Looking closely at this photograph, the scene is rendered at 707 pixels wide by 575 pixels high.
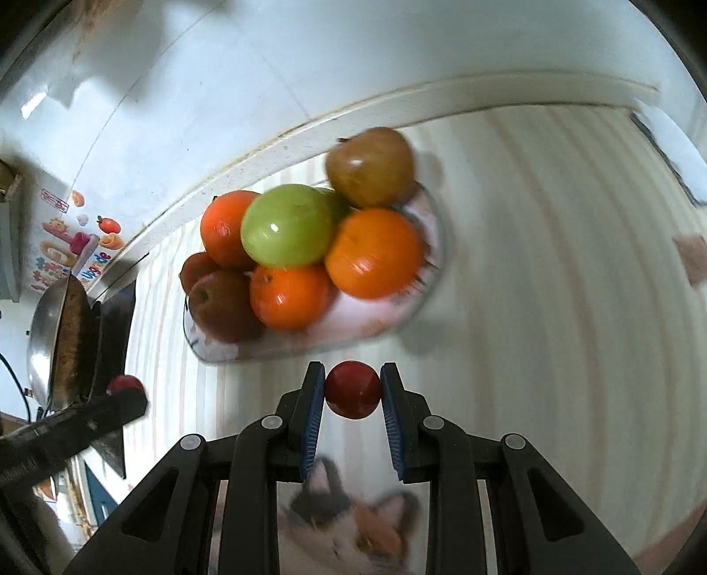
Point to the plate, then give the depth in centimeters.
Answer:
[376,327], 18.1 centimeters

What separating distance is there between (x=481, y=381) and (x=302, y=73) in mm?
320

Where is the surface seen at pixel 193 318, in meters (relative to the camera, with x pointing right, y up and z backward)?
(-0.130, -0.014, -0.199)

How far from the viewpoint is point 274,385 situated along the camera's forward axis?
220mm

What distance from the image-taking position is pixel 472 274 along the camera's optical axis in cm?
18.4

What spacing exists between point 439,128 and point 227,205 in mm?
232

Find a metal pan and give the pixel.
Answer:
(53,336)

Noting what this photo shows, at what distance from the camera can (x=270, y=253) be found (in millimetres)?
158

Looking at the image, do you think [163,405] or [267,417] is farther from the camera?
[163,405]

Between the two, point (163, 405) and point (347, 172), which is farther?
point (163, 405)

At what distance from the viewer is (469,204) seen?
0.20m

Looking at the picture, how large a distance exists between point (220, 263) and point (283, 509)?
0.728ft

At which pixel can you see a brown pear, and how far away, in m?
[370, 167], 0.158 m

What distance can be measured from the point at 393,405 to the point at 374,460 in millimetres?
107

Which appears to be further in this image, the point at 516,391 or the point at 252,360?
the point at 252,360

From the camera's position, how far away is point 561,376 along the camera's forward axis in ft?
0.44

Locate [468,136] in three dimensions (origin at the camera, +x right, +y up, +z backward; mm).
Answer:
(122, 171, -225)

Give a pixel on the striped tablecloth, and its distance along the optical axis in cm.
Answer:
(553, 266), 15.9 cm

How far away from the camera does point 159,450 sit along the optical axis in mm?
261

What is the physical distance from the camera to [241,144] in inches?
11.16

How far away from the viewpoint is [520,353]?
0.15 meters
